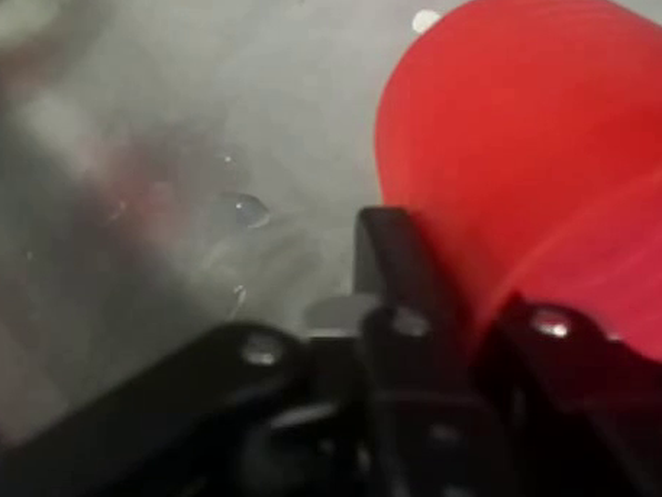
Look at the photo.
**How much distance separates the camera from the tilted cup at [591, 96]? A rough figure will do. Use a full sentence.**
In this image, the depth of the tilted cup at [591, 96] is roughly 159 millimetres.

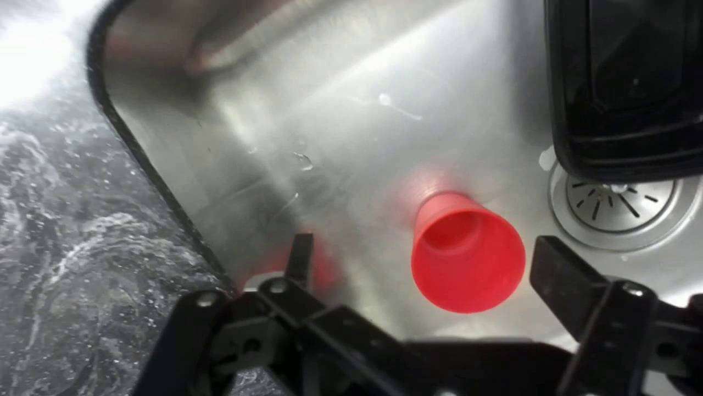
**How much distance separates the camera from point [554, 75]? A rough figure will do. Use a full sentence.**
In this image, the depth of point [554, 75] is roughly 286 millimetres.

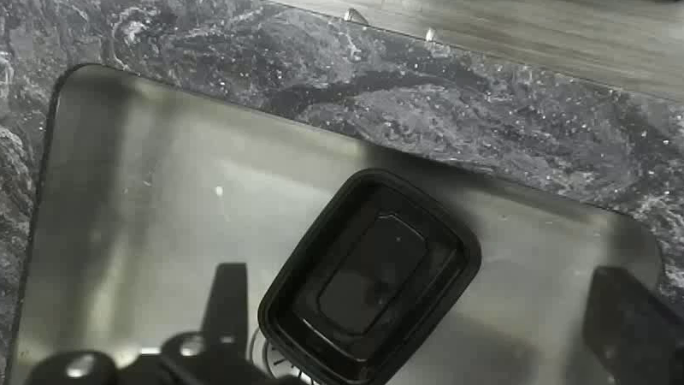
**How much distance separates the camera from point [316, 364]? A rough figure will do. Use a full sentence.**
In this image, the depth of point [316, 364] is roughly 657 millimetres.

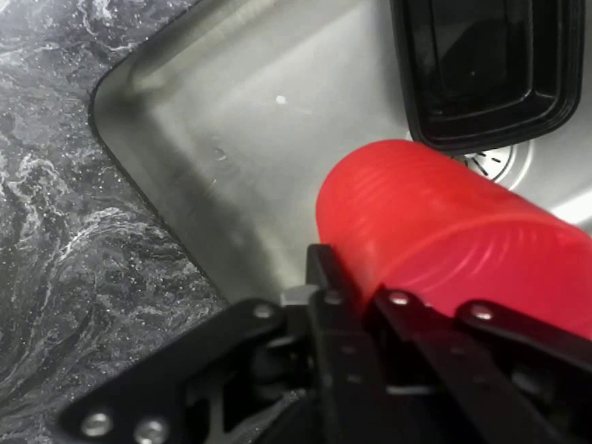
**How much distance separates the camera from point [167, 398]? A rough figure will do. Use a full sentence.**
In this image, the depth of point [167, 398] is roughly 89 millimetres.

